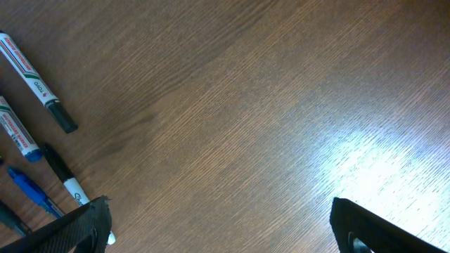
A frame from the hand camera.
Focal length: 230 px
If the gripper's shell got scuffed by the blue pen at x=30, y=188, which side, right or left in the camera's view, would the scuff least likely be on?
right
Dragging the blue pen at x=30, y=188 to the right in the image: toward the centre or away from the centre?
toward the centre
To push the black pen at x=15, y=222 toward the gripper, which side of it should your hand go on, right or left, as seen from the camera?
left
